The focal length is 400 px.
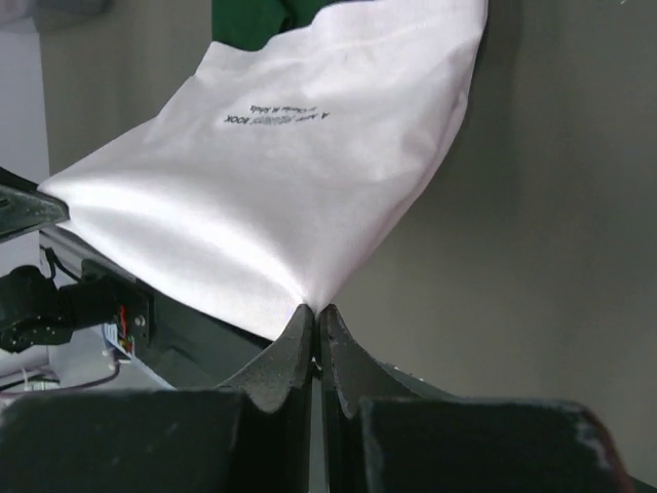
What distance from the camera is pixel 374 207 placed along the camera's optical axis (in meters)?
0.165

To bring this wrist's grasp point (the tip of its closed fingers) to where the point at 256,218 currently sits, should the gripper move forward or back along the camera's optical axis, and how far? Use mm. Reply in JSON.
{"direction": "forward", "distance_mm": 21}

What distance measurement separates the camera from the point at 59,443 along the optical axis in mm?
31

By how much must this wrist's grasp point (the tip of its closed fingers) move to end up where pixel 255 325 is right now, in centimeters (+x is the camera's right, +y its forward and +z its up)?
(-2.7, 1.8, -1.1)

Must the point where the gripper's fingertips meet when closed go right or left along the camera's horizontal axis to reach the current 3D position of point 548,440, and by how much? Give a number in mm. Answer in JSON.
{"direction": "right", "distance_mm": 21}

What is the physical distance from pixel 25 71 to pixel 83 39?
236mm

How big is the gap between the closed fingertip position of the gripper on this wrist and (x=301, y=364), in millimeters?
63

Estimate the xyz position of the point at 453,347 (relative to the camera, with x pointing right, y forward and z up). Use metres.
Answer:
(0.084, 0.270, -0.066)

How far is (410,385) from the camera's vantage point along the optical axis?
0.080m

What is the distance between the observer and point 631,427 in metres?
0.215

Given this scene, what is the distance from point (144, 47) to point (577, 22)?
0.403m

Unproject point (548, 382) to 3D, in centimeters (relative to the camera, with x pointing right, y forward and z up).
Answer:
(13.1, 23.7, -7.9)

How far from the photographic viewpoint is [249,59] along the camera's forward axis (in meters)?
0.311

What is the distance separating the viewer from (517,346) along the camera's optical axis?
0.244m

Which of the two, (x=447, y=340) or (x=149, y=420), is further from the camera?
(x=447, y=340)

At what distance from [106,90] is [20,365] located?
550 mm

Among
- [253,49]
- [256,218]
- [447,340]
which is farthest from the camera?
[253,49]

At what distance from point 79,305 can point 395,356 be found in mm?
423

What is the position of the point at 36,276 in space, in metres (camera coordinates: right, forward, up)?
(-0.353, 0.481, -0.032)

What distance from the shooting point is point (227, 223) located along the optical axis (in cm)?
17.3

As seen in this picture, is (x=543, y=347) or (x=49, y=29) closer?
(x=543, y=347)

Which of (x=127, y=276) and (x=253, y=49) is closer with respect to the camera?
(x=253, y=49)

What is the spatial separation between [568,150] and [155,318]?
47.6cm

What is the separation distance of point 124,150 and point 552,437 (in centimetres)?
28.9

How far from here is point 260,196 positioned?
0.602 ft

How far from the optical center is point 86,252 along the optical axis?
1.965 ft

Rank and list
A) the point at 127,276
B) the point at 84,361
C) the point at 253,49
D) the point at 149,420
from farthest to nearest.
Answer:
the point at 84,361, the point at 127,276, the point at 253,49, the point at 149,420
